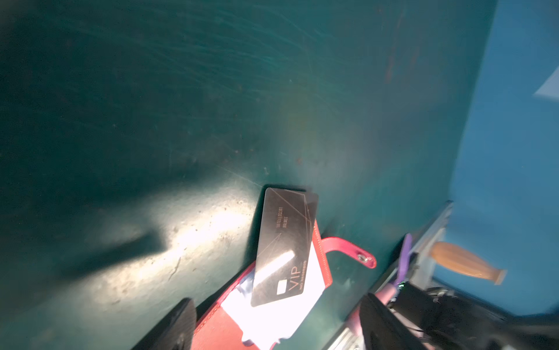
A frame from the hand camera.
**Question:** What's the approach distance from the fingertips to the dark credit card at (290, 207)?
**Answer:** roughly 6.6 centimeters

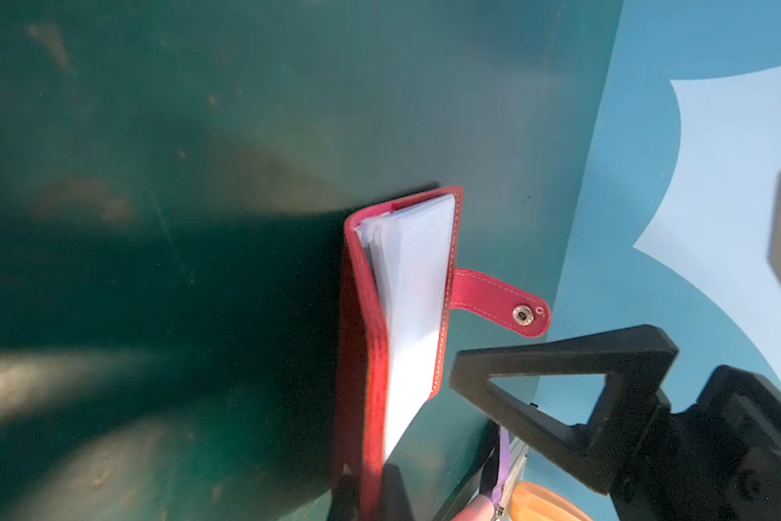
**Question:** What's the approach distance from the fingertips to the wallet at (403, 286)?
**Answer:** roughly 6.7 centimeters

